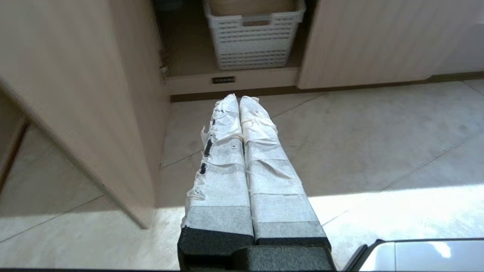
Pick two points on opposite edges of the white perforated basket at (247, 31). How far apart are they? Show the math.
True size ≈ 23.7 cm
Edge pixels: (212, 37), (297, 25)
Size in the image = √((297 - 212)² + (37 - 25)²) = 86 px
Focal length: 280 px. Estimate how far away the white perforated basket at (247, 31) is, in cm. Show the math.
Distance = focal length × true size / size in the image = 280 × 23.7 / 86 = 77.2 cm
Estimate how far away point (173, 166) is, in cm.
81.2
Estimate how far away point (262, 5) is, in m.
0.754
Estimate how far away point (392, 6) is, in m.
0.656
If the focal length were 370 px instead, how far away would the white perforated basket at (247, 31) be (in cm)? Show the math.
Distance = focal length × true size / size in the image = 370 × 23.7 / 86 = 102.0 cm
